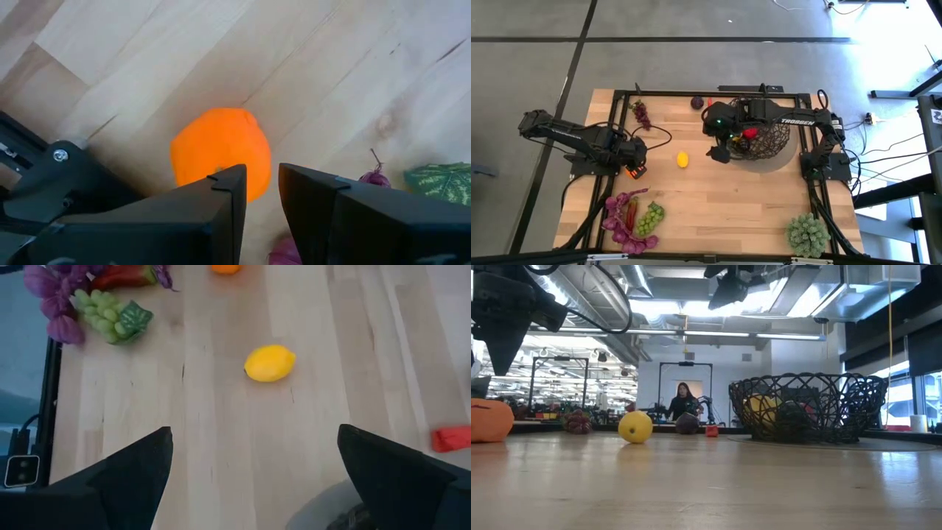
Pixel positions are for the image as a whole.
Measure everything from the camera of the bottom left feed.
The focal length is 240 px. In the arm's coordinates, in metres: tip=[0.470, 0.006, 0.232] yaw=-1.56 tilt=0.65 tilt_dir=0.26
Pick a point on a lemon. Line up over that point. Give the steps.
Lemon: pixel (270, 364)
Going straight down, the gripper lands at: (273, 454)
Offset right in the image ~ 0.002 m
Offset up in the image ~ 0.115 m
Image right, in the arm's axes = (cos(yaw), sin(yaw)) = (cos(-1.56), sin(-1.56)) = (0.011, -1.000)
Image up, in the arm's axes = (-sin(yaw), cos(yaw)) = (1.000, 0.011)
Move = offset right * image right + offset up * image up = 0.002 * (0.011, -1.000) + 0.115 * (1.000, 0.011) = (0.115, -0.001) m
New position = tip + move = (0.470, 0.006) + (0.115, -0.001) = (0.585, 0.005) m
Distance to move = sqrt(0.115**2 + (-0.001)**2) = 0.115 m
Already lined up (within 0.02 m)? 0.115 >= 0.02, so no
